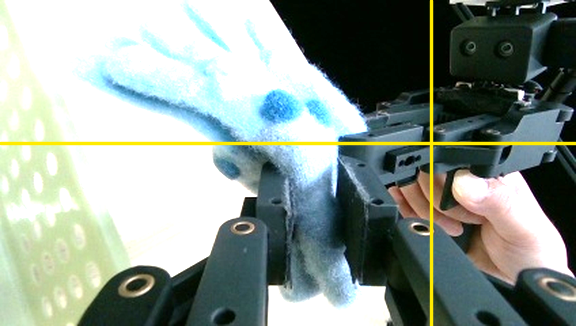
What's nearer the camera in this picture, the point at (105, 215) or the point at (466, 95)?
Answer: point at (105, 215)
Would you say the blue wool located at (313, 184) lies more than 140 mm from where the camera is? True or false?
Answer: False.
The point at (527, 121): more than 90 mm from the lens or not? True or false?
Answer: True.
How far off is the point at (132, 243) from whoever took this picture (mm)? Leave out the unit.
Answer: 187
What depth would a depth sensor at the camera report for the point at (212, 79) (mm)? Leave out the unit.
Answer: 86
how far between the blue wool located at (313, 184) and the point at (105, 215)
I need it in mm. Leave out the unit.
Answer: 76
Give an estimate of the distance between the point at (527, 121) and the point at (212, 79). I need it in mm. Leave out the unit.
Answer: 138
